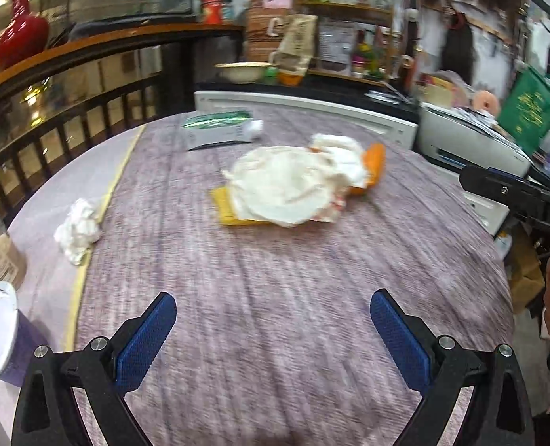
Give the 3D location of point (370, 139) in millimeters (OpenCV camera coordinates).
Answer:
(198, -173, 455)

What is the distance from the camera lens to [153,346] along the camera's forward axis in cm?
8.0

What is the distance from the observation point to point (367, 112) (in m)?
0.629

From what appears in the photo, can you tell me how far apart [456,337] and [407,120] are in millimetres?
646

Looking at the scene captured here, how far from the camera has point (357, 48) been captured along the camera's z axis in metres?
0.715

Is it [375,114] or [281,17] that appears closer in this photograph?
[375,114]

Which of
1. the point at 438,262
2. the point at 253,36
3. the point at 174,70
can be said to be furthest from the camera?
the point at 174,70

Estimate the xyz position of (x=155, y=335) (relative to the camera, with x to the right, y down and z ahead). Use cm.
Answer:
(-4.9, 4.7, 8.5)

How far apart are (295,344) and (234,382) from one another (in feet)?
0.169

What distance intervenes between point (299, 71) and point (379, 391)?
809 millimetres

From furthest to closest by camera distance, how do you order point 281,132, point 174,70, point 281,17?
point 174,70
point 281,17
point 281,132

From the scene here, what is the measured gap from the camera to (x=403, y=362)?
71 millimetres

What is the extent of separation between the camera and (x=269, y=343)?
6.20 inches

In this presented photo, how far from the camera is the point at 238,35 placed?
90.0 centimetres

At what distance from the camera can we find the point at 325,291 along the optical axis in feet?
0.631

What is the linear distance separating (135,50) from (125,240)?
1417 millimetres

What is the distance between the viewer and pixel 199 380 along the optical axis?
0.433 feet

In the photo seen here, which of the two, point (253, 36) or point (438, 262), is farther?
point (253, 36)

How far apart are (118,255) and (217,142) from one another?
0.257m

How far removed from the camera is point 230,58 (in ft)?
3.408

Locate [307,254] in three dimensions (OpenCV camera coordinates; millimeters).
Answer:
(30, 29, 223)

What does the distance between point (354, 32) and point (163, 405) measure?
1.032 metres

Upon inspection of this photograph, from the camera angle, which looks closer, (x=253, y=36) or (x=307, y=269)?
(x=307, y=269)
